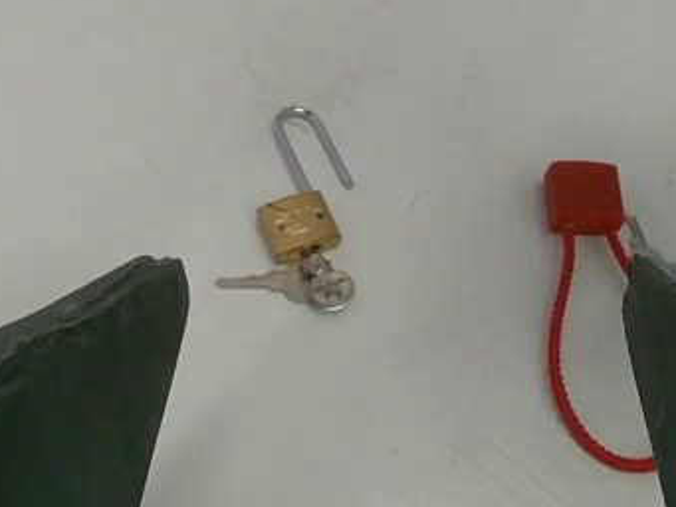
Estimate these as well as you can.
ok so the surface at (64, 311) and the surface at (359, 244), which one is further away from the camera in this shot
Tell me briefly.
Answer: The surface at (359, 244) is farther.
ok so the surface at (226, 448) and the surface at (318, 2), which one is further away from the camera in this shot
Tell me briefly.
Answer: The surface at (318, 2) is farther.
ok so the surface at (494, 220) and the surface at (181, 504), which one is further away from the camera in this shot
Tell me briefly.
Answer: The surface at (494, 220) is farther.
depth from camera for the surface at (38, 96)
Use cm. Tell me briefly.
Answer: 38.0 centimetres from the camera.
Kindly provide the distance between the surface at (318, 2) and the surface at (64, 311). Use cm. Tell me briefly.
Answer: That's roughly 34.5 centimetres.
